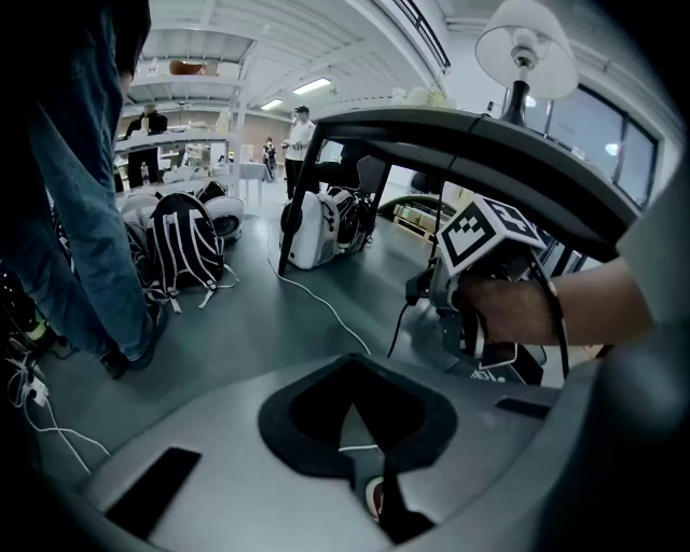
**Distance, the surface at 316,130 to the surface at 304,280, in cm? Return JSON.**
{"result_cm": 69.1}

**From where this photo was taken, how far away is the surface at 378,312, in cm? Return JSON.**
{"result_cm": 79.6}

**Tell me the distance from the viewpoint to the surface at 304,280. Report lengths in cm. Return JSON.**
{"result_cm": 86.4}

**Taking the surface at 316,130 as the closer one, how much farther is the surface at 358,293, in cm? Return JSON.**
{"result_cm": 39.8}

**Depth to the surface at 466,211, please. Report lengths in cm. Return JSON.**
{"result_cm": 13.7}

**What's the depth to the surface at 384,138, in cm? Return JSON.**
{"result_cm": 35.5}

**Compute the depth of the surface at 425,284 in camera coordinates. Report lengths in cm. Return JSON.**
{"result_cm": 21.4}

